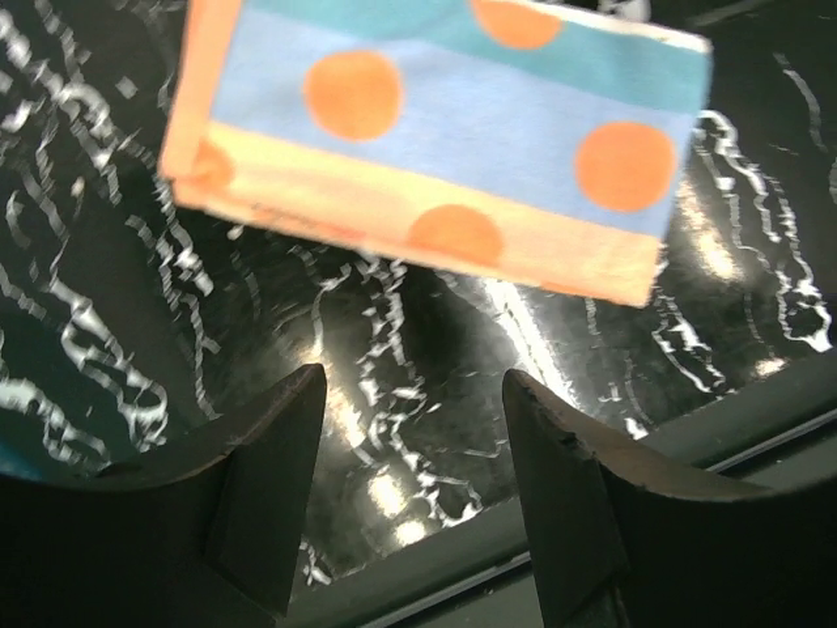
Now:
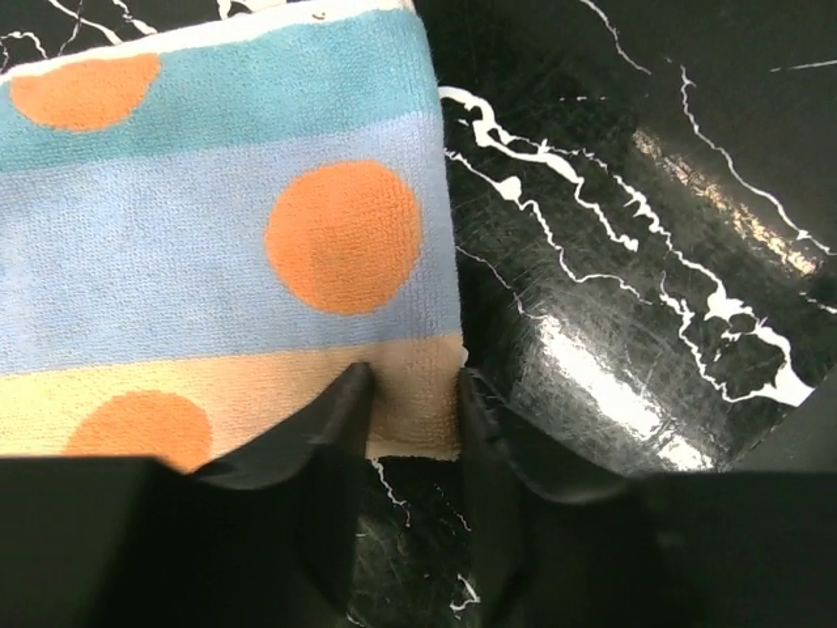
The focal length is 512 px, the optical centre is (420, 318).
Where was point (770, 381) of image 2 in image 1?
[812, 335]
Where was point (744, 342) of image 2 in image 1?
[809, 310]
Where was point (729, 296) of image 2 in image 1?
[812, 284]
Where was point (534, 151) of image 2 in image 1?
[746, 167]
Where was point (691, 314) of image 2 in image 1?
[789, 286]
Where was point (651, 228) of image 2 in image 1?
[788, 234]
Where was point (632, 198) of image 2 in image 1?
[784, 213]
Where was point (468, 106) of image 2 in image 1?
[720, 128]
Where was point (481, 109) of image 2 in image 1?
[727, 132]
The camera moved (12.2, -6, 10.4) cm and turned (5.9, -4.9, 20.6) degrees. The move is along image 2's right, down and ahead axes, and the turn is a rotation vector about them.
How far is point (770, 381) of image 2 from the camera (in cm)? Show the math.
In image 1: (812, 335)
Lens distortion: small
With the camera's turn undone = (812, 335) rotated by (-5.9, 4.9, -20.6) degrees = (872, 233)
Disparity in y = 233 − 381 = -148 px
Pixels from centre = 233 − 318 = -85 px
Depth = (focal length × move down − pixels from centre × move ahead) / disparity = (512 × (-6) − (-85) × 10.4) / (-148) = (-3072 − (-884)) / (-148) = -2188 / (-148) = 14.8 cm
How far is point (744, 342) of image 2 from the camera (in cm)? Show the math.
In image 1: (809, 310)
Lens distortion: small
With the camera's turn undone = (809, 310) rotated by (-5.9, 4.9, -20.6) degrees = (857, 210)
Disparity in y = 210 − 342 = -132 px
Pixels from centre = 210 − 318 = -108 px
Depth = (focal length × move down − pixels from centre × move ahead) / disparity = (512 × (-6) − (-108) × 10.4) / (-132) = (-3072 − (-1123.2)) / (-132) = -1948.8 / (-132) = 14.8 cm
